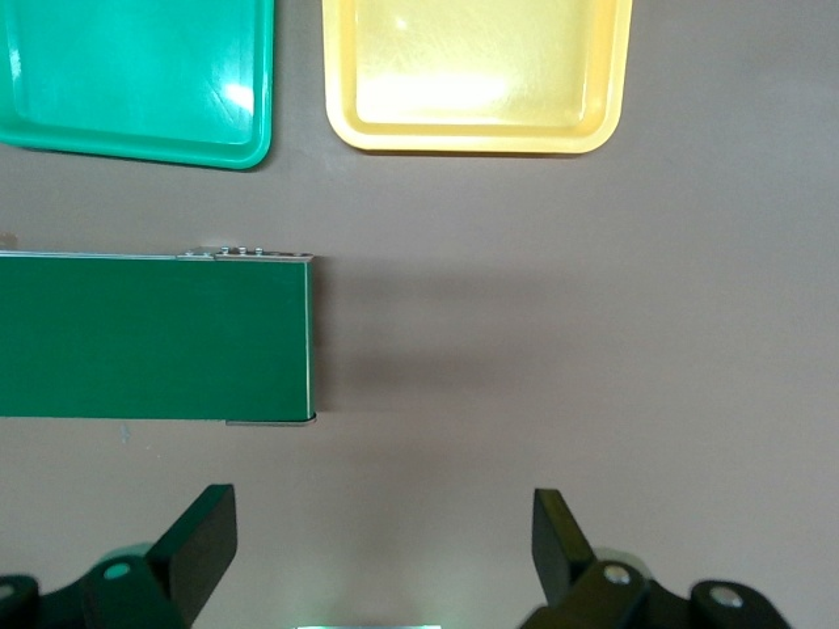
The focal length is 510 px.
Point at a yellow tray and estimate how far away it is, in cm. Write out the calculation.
Pixel: (429, 75)
Edges: (325, 76), (623, 76)
Span in pixels = 623 - 325 = 298 px
Real span ≈ 26.5 cm
Distance from the camera = focal length × real span / span in pixels = 510 × 26.5 / 298 = 45.4 cm
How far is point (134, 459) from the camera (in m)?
0.55
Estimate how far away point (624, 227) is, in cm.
50.7
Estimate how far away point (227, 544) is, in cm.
14.5
